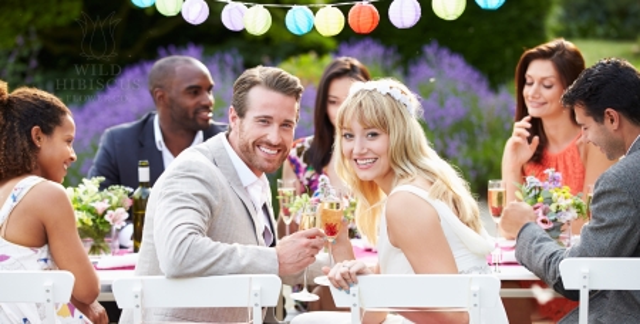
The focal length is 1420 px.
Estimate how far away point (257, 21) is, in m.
6.873
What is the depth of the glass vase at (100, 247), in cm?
666.5
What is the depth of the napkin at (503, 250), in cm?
653.1
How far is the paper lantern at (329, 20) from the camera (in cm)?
691.6
